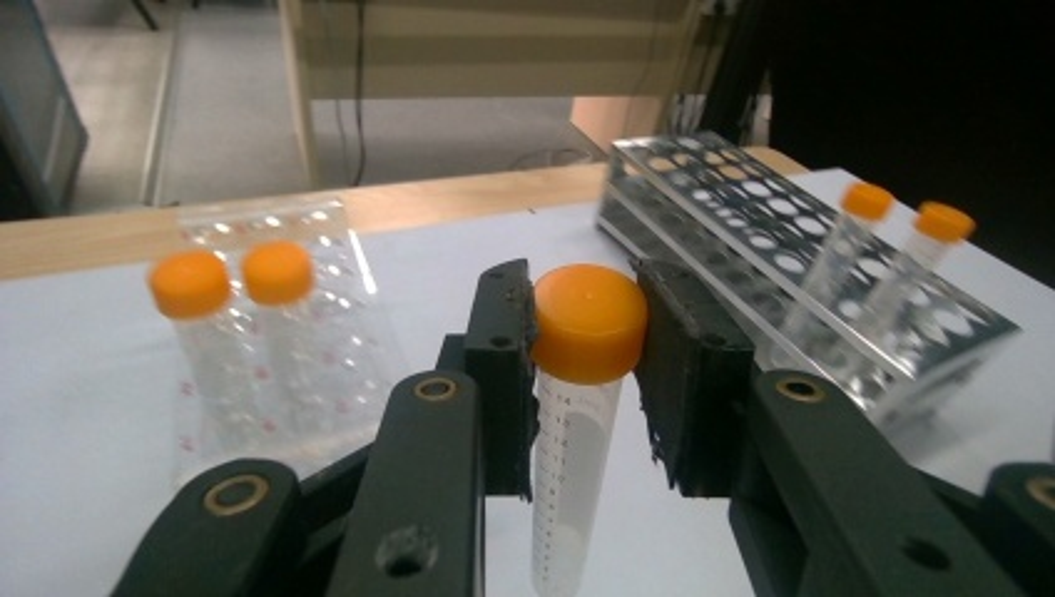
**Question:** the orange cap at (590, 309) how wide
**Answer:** 0.019 m

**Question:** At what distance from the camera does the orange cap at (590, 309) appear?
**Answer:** 0.095 m

